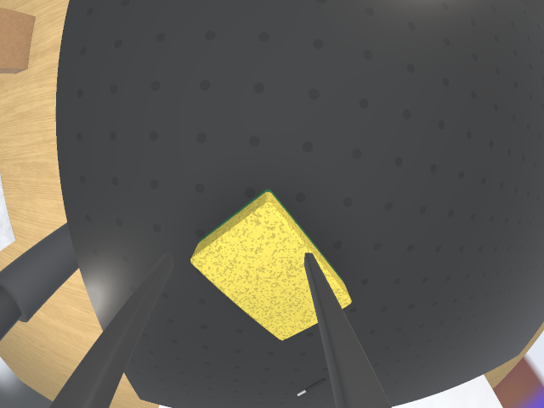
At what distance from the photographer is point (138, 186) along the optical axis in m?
0.16

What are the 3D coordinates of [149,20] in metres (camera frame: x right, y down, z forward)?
(-0.083, -0.129, 0.122)

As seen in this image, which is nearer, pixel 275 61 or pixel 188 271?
pixel 275 61

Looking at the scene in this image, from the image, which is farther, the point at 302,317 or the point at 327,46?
the point at 302,317

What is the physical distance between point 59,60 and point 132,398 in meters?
2.57

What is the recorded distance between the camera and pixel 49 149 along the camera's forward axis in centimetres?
73.8

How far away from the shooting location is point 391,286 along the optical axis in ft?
0.67

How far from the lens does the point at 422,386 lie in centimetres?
30.2

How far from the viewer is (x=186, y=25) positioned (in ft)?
0.41

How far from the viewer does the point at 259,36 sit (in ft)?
0.43

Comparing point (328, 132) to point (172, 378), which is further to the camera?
point (172, 378)

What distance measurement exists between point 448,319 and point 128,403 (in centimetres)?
275.4

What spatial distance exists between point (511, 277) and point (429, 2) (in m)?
0.35

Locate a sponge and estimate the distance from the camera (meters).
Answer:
[266,265], 0.153 meters

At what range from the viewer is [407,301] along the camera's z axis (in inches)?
8.35

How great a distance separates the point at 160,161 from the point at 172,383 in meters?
0.31

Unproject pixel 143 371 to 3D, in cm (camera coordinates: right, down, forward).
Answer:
(-17.6, 23.7, 25.3)

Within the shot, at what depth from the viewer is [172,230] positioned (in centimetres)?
17.7
